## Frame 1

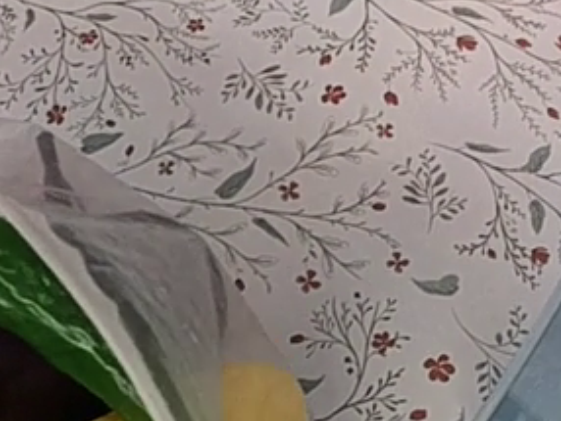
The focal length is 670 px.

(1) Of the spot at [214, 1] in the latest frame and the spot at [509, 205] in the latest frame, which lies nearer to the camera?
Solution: spot at [509, 205] in the latest frame
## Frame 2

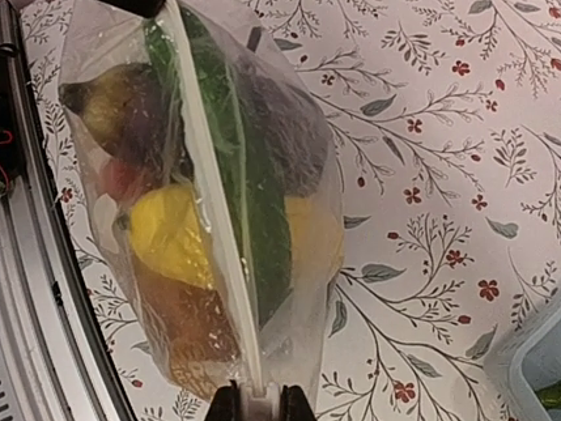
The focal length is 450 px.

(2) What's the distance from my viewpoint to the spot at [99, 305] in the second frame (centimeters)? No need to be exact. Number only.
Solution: 33
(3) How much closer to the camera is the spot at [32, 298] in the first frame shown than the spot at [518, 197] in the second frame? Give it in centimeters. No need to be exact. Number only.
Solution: 16
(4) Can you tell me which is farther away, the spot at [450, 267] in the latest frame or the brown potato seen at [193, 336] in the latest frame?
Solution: spot at [450, 267] in the latest frame
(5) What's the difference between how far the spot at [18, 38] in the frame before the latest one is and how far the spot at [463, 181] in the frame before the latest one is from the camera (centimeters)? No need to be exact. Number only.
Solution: 12
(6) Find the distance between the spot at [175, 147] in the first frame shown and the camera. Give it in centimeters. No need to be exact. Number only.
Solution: 46
